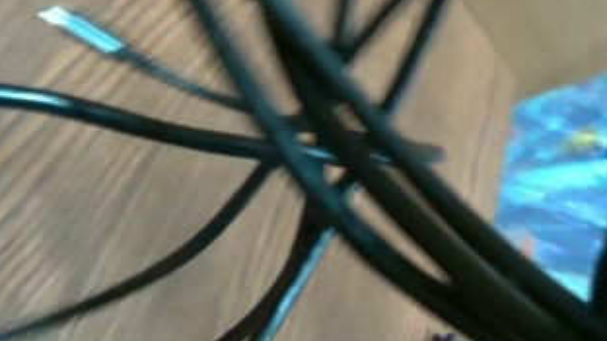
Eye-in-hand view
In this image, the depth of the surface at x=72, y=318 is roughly 32.1 cm.
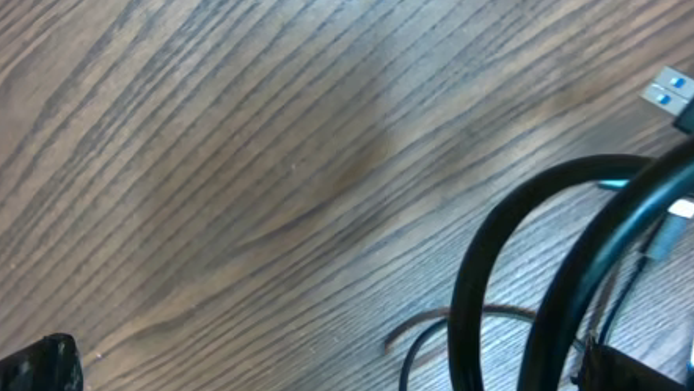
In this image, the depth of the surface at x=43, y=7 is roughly 20.6 cm.
